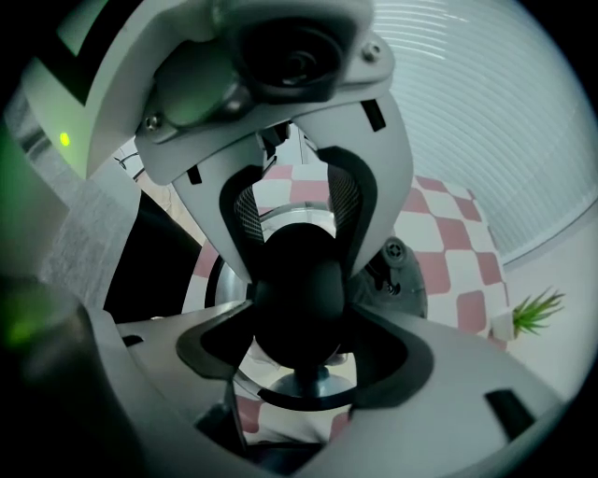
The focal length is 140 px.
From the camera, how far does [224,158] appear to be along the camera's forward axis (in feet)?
0.192

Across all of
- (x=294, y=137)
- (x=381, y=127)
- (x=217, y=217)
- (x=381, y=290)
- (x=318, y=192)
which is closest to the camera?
(x=381, y=127)

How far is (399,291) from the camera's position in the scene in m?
0.097

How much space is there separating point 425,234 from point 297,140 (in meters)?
0.849

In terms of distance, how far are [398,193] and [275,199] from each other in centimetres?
20.5

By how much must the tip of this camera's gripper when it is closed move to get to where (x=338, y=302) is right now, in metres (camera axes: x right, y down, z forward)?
(0.030, -0.013, -0.028)

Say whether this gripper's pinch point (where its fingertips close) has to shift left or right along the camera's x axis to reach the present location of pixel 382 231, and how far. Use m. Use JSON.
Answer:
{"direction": "right", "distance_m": 0.064}

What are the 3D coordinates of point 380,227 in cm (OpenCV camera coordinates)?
(5.3, -0.6, 8.7)

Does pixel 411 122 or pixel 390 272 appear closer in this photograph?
pixel 390 272

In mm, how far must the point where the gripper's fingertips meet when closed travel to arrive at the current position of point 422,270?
188

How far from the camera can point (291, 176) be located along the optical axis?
0.271 metres

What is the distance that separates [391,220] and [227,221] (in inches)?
4.19

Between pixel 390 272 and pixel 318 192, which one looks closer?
pixel 390 272

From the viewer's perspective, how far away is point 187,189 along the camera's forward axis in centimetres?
6.7

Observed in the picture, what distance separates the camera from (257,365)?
0.415 feet

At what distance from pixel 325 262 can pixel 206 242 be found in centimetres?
21.0

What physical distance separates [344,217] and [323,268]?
0.133ft

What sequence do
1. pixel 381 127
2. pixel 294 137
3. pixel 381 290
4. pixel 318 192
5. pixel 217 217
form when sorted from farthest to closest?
1. pixel 294 137
2. pixel 318 192
3. pixel 381 290
4. pixel 217 217
5. pixel 381 127

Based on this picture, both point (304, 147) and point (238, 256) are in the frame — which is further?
point (304, 147)

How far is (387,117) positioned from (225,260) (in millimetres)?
136

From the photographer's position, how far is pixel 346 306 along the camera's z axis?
0.079 meters

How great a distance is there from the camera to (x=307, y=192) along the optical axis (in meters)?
0.245

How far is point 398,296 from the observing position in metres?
0.096

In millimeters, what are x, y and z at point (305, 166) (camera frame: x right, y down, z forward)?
(9, -149, 284)

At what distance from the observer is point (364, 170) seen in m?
0.065

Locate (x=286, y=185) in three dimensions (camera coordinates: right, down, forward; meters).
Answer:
(-0.027, -0.098, 0.260)

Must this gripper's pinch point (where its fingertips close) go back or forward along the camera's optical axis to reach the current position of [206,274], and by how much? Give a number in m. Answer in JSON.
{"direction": "forward", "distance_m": 0.078}
